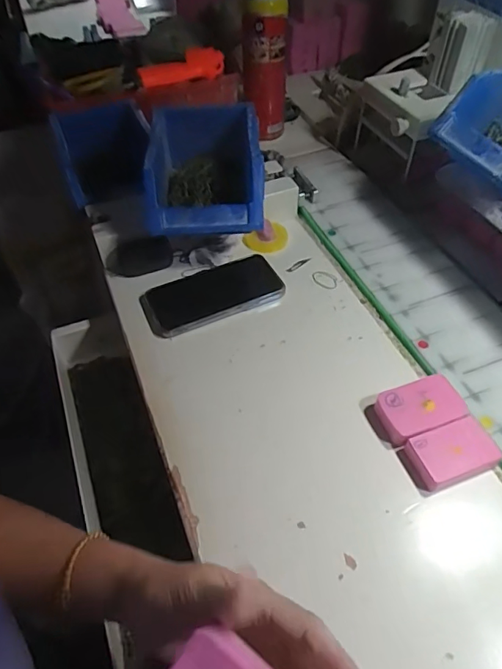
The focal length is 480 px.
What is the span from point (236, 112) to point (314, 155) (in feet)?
0.704

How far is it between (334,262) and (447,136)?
17.5 cm

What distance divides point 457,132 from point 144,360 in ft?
1.296

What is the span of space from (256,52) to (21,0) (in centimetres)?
109.0

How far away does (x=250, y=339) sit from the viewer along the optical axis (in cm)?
50.1

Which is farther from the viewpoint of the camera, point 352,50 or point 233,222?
point 352,50

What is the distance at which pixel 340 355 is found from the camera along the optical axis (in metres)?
0.486

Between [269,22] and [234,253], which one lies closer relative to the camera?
[234,253]

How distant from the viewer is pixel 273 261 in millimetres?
583

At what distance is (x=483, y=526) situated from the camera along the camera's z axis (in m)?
0.660

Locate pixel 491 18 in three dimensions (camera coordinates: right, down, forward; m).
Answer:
(0.290, -0.381, 0.577)

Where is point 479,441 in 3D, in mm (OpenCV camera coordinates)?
(192, 90, 404)

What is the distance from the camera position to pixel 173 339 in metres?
0.503

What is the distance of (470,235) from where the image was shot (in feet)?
1.905

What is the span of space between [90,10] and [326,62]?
83.3 cm

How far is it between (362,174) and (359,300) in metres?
0.241

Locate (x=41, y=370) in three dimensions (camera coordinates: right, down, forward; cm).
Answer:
(-52.0, 8.9, 119.1)

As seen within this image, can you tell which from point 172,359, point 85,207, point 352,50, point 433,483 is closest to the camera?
point 433,483

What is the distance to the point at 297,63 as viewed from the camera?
37.94 inches

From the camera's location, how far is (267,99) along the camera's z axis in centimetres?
76.0

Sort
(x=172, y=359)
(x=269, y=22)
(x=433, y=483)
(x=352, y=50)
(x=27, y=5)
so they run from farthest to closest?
(x=27, y=5) → (x=352, y=50) → (x=269, y=22) → (x=172, y=359) → (x=433, y=483)

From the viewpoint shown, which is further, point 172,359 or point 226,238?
point 226,238

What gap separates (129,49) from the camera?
31.36 inches
